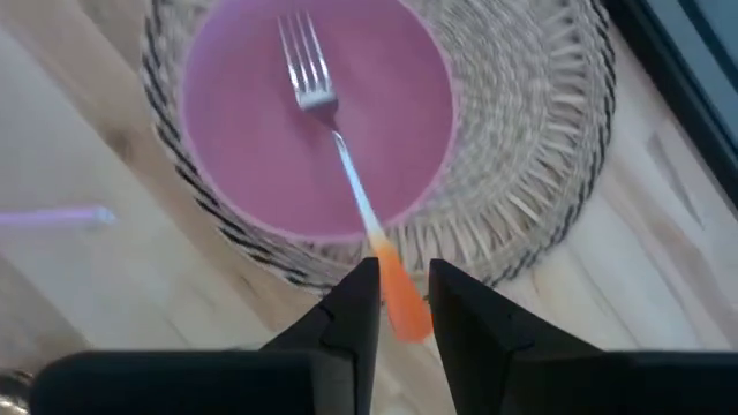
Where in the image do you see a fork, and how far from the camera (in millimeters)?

(336, 137), 262 millimetres

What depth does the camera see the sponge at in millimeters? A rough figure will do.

not in this picture

